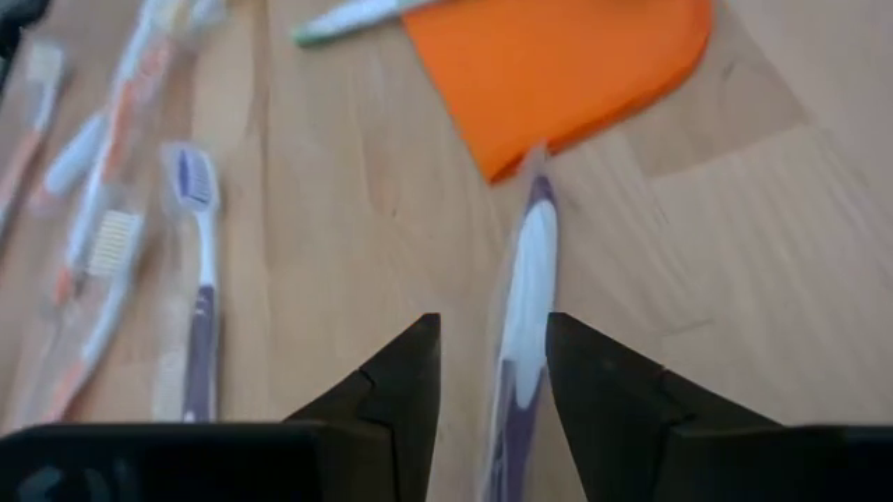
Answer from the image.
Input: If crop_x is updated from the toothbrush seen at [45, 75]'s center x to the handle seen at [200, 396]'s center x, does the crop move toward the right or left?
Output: Right
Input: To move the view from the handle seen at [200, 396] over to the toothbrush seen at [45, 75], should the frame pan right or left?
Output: Left
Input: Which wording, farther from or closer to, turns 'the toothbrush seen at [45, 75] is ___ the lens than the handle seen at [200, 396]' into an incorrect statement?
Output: Closer to
